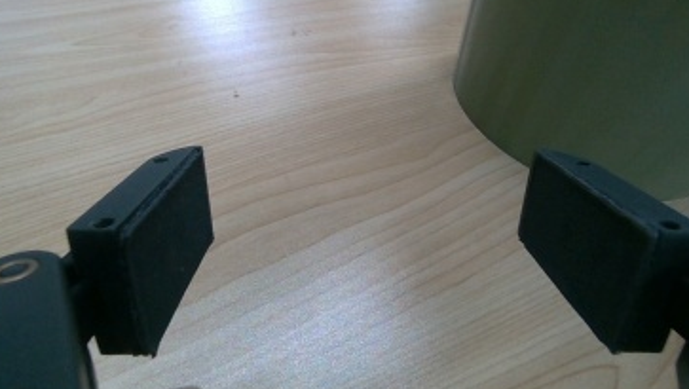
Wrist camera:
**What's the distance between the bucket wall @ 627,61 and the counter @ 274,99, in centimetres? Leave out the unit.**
17.1

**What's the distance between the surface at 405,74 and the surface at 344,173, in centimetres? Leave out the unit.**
9.7

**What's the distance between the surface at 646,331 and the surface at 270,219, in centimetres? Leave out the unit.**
14.1

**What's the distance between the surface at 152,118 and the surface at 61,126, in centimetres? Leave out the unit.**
4.4

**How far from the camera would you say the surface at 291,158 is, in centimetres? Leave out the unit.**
20.9

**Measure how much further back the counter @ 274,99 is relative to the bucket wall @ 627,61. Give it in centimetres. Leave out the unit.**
7.6

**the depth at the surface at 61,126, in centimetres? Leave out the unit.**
20.8

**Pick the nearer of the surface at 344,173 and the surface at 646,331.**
surface at 646,331

